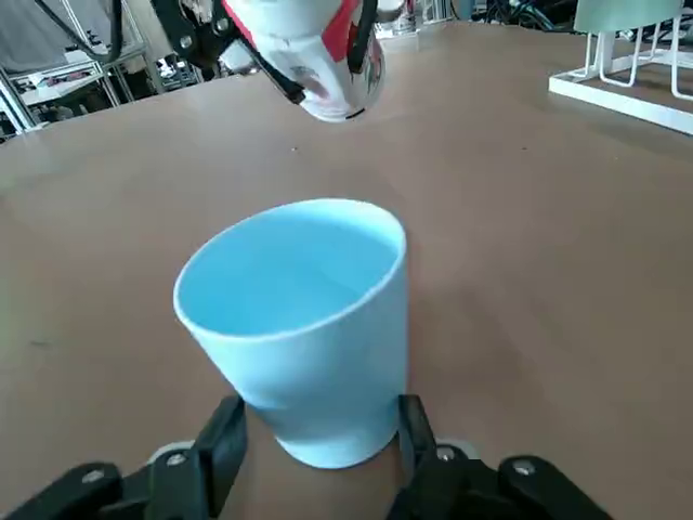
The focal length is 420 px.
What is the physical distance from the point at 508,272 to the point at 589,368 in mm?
73

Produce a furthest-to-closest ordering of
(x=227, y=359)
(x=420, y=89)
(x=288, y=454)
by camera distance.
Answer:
(x=420, y=89) > (x=288, y=454) > (x=227, y=359)

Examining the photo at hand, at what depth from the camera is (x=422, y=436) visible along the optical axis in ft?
0.38

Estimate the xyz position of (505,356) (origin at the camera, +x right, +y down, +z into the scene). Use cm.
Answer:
(7.1, 4.3, 18.8)

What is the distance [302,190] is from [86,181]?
0.36 m

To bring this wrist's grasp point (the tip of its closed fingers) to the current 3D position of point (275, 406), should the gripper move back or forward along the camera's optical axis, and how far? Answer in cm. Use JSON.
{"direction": "back", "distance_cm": 2.4}

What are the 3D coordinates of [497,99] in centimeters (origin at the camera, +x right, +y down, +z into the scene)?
(17.5, -19.0, 48.7)

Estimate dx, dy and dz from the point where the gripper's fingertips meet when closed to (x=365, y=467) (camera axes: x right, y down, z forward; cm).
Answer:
(1.5, 2.4, 0.4)

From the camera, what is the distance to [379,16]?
0.26 m

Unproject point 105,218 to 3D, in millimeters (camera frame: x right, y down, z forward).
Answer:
(-254, -46, 436)

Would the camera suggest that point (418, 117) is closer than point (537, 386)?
No

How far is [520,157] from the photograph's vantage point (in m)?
0.35

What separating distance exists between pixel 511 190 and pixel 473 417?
196 millimetres

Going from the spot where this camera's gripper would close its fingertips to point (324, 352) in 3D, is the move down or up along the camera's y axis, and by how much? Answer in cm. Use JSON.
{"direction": "up", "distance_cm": 3.0}

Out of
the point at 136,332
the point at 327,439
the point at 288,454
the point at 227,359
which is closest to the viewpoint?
the point at 227,359

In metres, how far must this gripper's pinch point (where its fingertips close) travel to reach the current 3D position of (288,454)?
0.03

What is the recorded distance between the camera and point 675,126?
0.33m

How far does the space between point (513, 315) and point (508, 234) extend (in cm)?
7.4

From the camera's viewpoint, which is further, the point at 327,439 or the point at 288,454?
the point at 288,454

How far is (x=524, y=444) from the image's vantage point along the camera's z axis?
15.4 centimetres

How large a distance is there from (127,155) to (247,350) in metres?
0.63

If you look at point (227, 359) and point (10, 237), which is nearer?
point (227, 359)

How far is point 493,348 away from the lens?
193 millimetres

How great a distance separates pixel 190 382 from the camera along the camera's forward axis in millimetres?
215

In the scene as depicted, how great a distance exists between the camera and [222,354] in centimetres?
11.9

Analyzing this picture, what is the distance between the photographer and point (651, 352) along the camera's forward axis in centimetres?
17.4

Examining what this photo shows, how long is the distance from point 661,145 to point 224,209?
362mm
